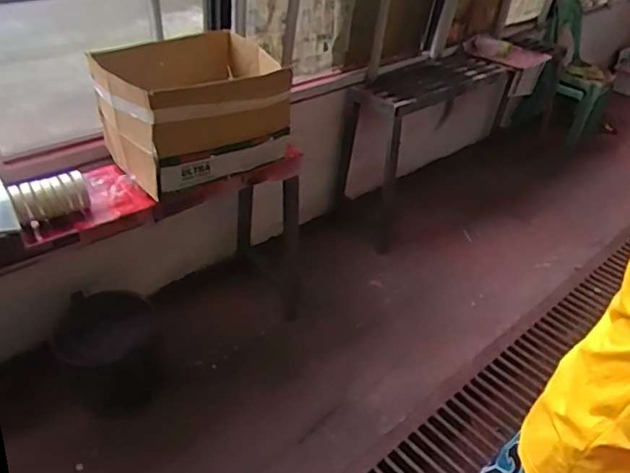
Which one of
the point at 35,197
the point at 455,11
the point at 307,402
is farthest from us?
the point at 455,11

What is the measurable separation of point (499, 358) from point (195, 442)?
114.7cm

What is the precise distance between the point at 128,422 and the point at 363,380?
32.23 inches

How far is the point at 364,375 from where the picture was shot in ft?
6.116

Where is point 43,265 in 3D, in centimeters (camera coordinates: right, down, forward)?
(-93.5, 10.1, 180.0)

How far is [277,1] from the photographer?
206.2cm

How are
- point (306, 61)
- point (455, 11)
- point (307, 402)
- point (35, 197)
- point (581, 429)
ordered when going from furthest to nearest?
1. point (455, 11)
2. point (306, 61)
3. point (307, 402)
4. point (35, 197)
5. point (581, 429)

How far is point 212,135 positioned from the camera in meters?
1.469

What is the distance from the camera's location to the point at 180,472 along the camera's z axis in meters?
1.635

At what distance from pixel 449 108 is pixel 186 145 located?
5.749ft

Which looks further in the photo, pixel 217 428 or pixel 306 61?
pixel 306 61

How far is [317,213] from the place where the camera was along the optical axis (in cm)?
267.3

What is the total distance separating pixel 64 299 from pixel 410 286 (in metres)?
1.388

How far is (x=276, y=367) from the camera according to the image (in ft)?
6.171

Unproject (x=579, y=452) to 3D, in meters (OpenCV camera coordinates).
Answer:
(0.436, 0.355, 0.861)

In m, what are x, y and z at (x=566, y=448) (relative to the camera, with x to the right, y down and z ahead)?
(0.424, 0.358, 0.882)

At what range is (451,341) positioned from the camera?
204.8 centimetres

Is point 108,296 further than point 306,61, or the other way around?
point 306,61

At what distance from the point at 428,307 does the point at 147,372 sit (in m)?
1.166

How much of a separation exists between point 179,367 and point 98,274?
0.515 meters

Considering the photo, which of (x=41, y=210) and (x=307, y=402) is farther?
(x=307, y=402)

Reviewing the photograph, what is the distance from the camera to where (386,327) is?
2.084 meters

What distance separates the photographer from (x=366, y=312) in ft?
6.949
